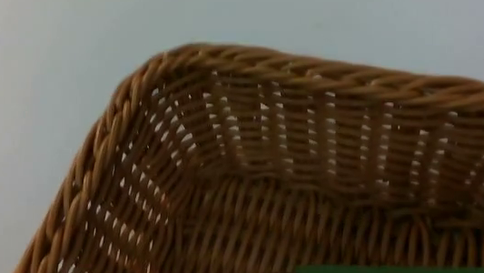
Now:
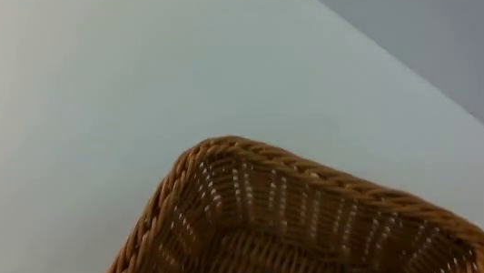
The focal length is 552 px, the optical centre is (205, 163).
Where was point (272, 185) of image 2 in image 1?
[263, 106]
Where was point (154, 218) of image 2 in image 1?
[86, 176]
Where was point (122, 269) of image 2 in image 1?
[40, 257]
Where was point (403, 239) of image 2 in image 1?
[471, 152]
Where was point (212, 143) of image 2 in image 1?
[165, 56]
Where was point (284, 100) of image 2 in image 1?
[273, 4]
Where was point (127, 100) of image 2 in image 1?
[68, 39]
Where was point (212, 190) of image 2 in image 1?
[180, 128]
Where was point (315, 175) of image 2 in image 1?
[320, 76]
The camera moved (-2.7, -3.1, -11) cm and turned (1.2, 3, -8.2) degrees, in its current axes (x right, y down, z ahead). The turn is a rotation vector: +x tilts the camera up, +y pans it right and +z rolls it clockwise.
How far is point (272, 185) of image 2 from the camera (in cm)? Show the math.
Same point in image 1: (263, 106)
Lens distortion: small
With the camera's turn undone = (263, 106) rotated by (-1.2, -3, 8.2) degrees = (241, 125)
Parallax in y = 125 - 185 = -60 px
Pixels from centre = 125 - 163 = -38 px
Depth = (focal length * move down - pixels from centre * move ahead) / parallax = (552 * (-3.1) - (-38) * (-11)) / (-60) = (-1711.2 - 418) / (-60) = -2129.2 / (-60) = 35.5 cm
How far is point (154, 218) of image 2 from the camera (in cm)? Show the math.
Same point in image 1: (86, 176)
Lens distortion: small
With the camera's turn undone = (86, 176) rotated by (-1.2, -3, 8.2) degrees = (54, 168)
Parallax in x = 54 - 154 = -100 px
Pixels from centre = 54 - 205 = -151 px
Depth = (focal length * move right - pixels from centre * move ahead) / parallax = (552 * (-2.7) - (-151) * (-11)) / (-100) = (-1490.4 - 1661) / (-100) = -3151.4 / (-100) = 31.5 cm
